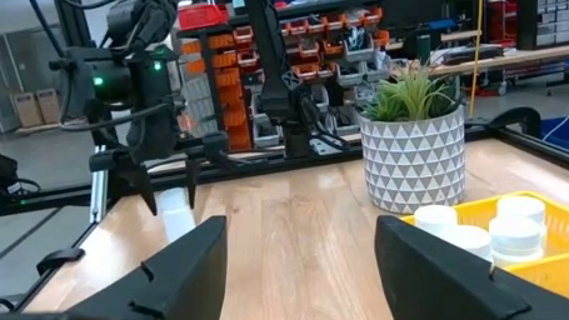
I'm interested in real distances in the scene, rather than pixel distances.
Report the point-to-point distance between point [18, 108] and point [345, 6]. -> 438 cm
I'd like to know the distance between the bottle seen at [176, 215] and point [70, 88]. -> 21 cm
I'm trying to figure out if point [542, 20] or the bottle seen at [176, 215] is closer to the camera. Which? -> the bottle seen at [176, 215]
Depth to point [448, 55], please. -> 242 cm
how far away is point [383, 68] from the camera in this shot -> 220 cm
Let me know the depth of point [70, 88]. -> 45 cm
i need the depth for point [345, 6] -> 219 cm
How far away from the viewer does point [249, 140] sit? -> 264 cm
